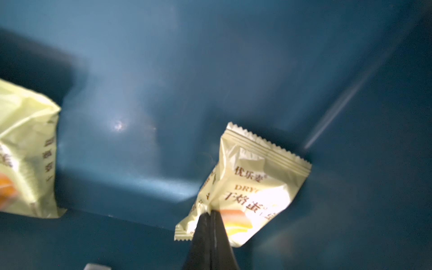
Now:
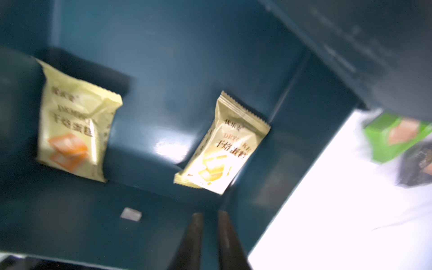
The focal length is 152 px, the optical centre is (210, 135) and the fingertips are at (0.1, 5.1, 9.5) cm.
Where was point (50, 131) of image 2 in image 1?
out of view
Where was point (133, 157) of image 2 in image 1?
[102, 183]
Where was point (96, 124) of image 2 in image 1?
[14, 145]
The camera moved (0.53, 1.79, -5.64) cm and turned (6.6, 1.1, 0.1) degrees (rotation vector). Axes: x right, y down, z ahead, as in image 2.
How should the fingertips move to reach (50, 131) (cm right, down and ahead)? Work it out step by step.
Same point in image 1: out of view, so can't triangulate
Depth: about 11.8 cm
Right of the camera = (x - centre x) * depth / focal length = (50 - 210) * 11.8 / 152 = -12.4 cm
Down from the camera = (y - centre y) * depth / focal length = (131 - 135) * 11.8 / 152 = -0.3 cm
Offset = (right, down, depth) - fingertips = (-12.4, -0.3, 11.8) - (0.1, 5.1, 9.5) = (-12.5, -5.4, 2.3) cm
If I closed now, would that point be between the fingertips? no
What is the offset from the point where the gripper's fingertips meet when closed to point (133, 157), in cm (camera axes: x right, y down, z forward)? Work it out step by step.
Same point in image 1: (102, 183)
Lens distortion: small
Without the rotation = (102, 183) rotated by (-6.6, -1.1, -0.1) degrees = (93, 204)
Shift in y = 204 - 157 = 47 px
Pixels from centre = 204 - 135 = 69 px
Depth = (focal length * move down - pixels from centre * move ahead) / shift = (152 * 1.79 - 69 * (-5.64)) / 47 = (272.08 - (-389.16)) / 47 = 661.24 / 47 = 14.1 cm
Right of the camera = (x - centre x) * depth / focal length = (133 - 210) * 14.1 / 152 = -7.1 cm
Down from the camera = (y - centre y) * depth / focal length = (157 - 135) * 14.1 / 152 = 2.0 cm
Offset = (right, down, depth) - fingertips = (-7.1, 2.0, 14.1) - (0.1, 5.1, 9.5) = (-7.2, -3.1, 4.6) cm
If I closed now, would that point be between the fingertips? no
